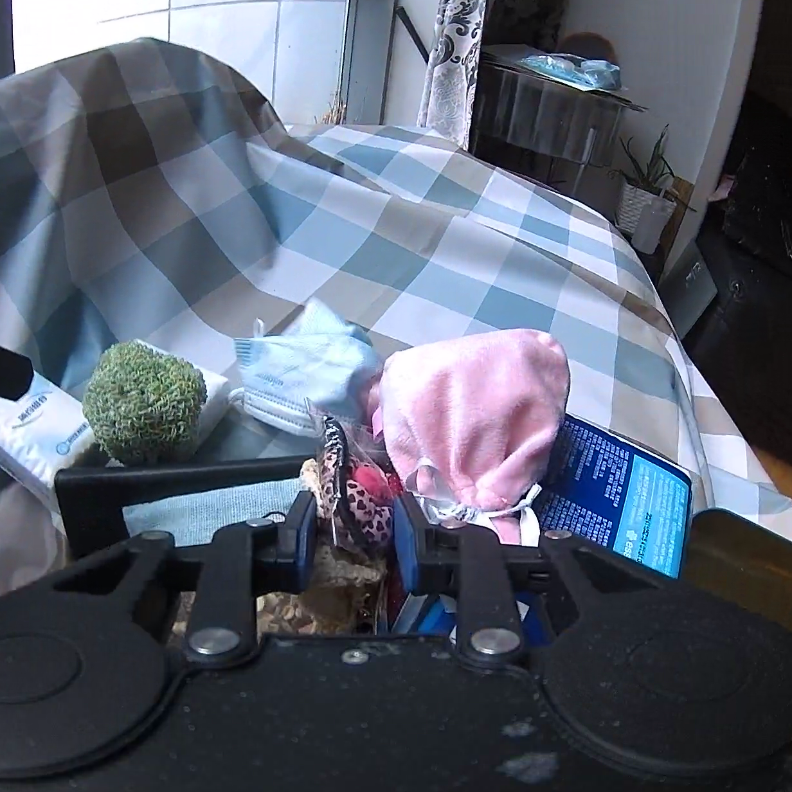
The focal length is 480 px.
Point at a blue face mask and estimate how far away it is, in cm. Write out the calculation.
Location: (303, 368)
Edge pixels: (246, 409), (370, 342)
Span in the image = √((370 - 246)² + (409 - 342)²) = 141 px
Physical span ≈ 7.5 cm
Depth = focal length · physical span / span in the image = 480 · 7.5 / 141 = 25.5 cm
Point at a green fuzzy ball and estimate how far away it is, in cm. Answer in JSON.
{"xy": [144, 402], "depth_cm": 19.1}
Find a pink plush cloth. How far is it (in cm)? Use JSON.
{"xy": [474, 405], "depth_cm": 17.1}
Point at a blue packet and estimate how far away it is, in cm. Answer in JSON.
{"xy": [621, 497], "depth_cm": 18.7}
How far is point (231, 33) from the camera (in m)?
1.069
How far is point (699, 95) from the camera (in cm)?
75.0
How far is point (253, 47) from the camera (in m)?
1.132
